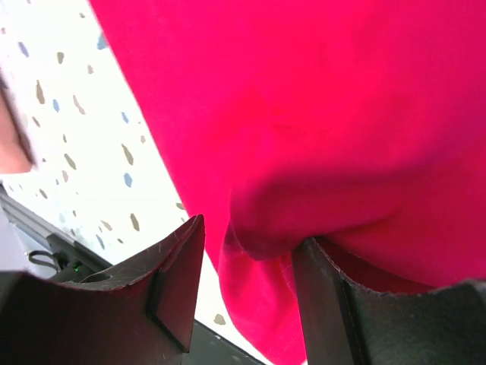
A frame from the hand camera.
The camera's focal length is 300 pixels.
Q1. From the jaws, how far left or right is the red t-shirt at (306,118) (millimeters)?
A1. Right 25 mm

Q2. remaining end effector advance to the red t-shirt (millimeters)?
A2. 18 mm

